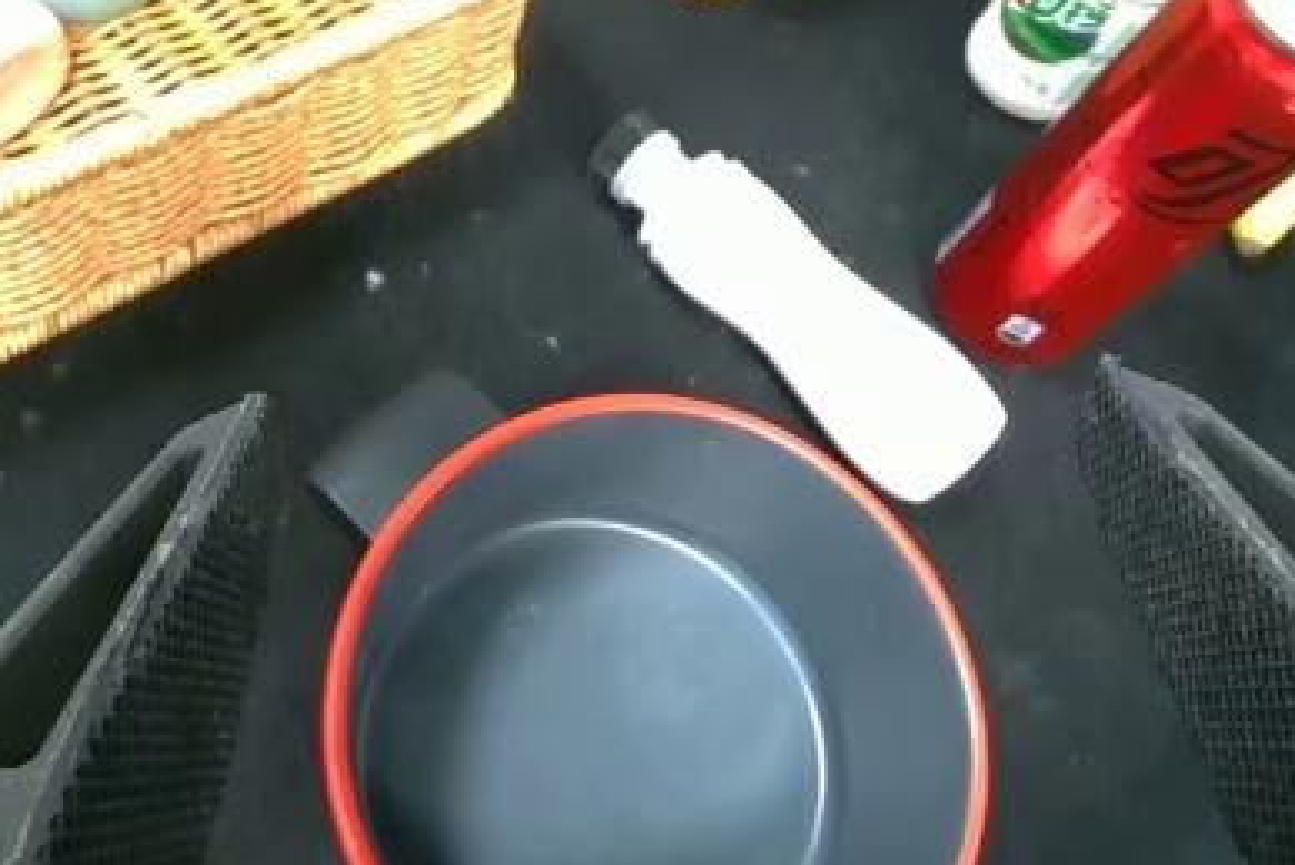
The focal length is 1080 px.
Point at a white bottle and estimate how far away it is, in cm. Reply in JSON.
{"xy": [906, 409], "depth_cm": 31.7}
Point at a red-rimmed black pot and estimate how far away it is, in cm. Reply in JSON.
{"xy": [662, 769], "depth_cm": 29.0}
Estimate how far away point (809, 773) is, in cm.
29.8
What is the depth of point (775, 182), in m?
0.380
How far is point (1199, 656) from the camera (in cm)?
10.0
